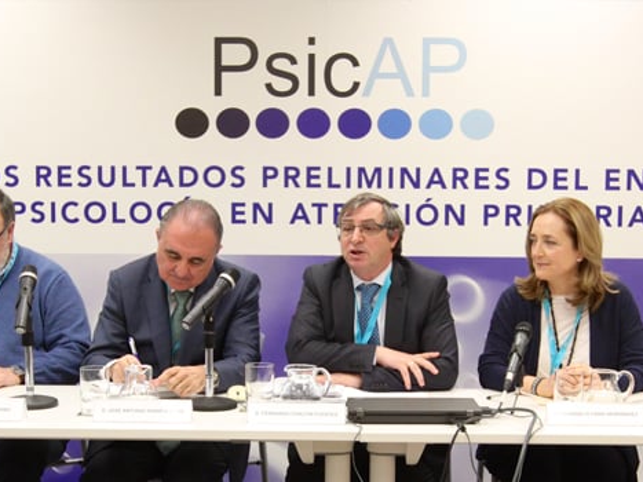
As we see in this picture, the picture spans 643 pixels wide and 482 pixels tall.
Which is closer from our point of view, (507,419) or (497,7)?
(507,419)

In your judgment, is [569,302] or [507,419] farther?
[569,302]

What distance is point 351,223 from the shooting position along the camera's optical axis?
3412 mm

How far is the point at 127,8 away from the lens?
425cm

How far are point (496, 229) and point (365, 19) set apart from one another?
111cm

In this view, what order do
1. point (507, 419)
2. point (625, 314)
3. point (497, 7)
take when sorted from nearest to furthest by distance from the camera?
point (507, 419) → point (625, 314) → point (497, 7)

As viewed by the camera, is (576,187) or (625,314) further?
(576,187)

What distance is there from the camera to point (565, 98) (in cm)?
418

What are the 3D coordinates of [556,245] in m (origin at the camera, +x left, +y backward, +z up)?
(-0.81, -3.22, -0.02)

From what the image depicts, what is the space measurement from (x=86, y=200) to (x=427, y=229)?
1.57m

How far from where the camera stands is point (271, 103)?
423cm

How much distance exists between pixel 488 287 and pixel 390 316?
3.39 feet

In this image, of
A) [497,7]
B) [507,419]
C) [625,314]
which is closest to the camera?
[507,419]

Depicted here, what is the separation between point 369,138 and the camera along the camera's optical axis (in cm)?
423

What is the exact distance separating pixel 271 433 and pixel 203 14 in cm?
232

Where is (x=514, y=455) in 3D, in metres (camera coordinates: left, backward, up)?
(-0.64, -3.09, -0.71)

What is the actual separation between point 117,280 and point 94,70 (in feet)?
4.16

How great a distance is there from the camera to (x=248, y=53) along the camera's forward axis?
4217 mm

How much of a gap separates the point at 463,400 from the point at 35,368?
5.03 ft

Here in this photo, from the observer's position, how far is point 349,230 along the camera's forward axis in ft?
11.2

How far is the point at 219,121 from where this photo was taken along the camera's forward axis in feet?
13.9

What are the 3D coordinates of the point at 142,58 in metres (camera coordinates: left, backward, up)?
(0.81, -4.24, 0.82)

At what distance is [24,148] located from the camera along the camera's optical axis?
14.1ft
